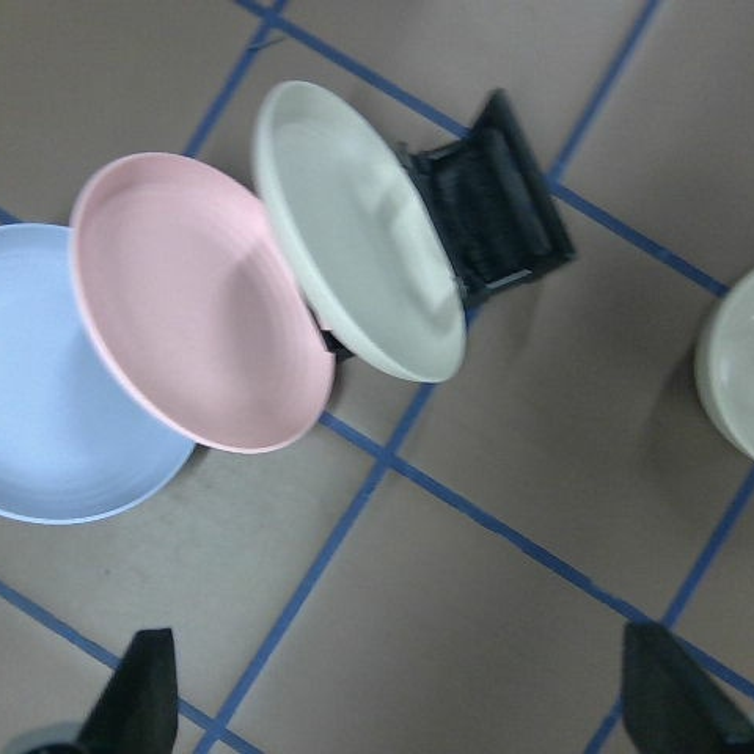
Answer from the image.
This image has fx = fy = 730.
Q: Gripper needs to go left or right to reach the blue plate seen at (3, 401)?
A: Easy: left.
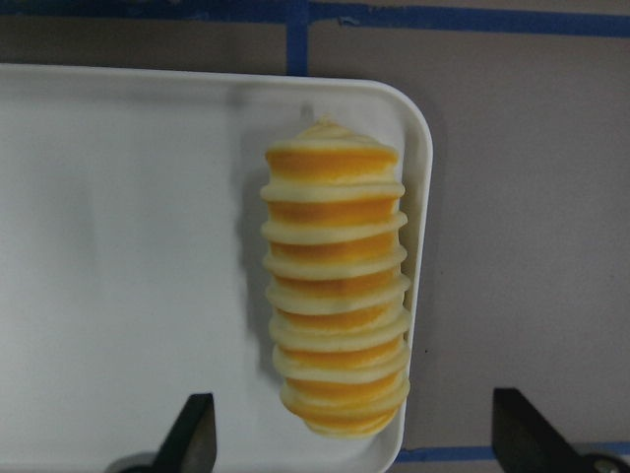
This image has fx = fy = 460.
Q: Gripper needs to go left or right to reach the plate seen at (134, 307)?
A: Easy: left.
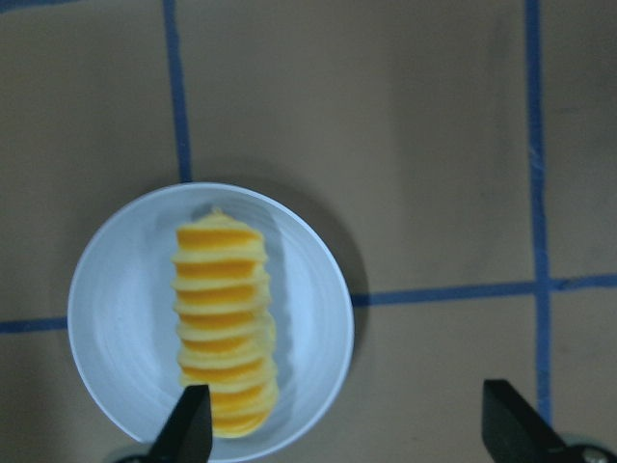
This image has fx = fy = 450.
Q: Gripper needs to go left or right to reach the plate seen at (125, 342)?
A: Easy: left.
